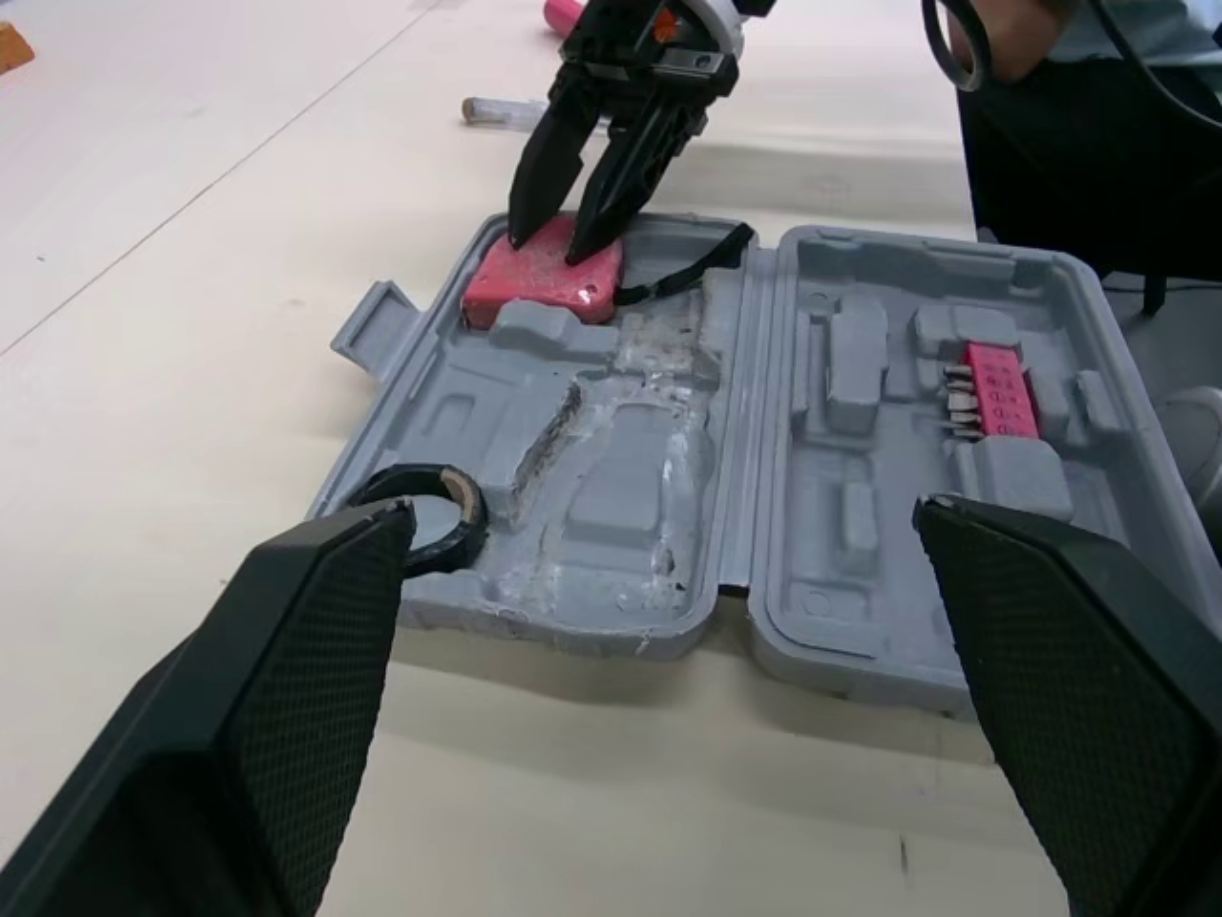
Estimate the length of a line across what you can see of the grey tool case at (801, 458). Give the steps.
True size: about 24.7 cm
Edges: (373, 405), (1192, 508)
Size in the image = sqrt((1192 - 373)^2 + (508 - 405)^2) = 825 px
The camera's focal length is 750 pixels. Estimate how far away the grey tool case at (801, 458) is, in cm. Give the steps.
Distance from the camera = focal length * true size / size in the image = 750 * 24.7 / 825 = 22.5 cm
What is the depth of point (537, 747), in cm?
18.6
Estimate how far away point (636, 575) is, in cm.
21.4
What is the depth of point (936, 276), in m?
0.298
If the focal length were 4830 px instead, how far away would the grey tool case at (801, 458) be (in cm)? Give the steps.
Distance from the camera = focal length * true size / size in the image = 4830 * 24.7 / 825 = 144.6 cm
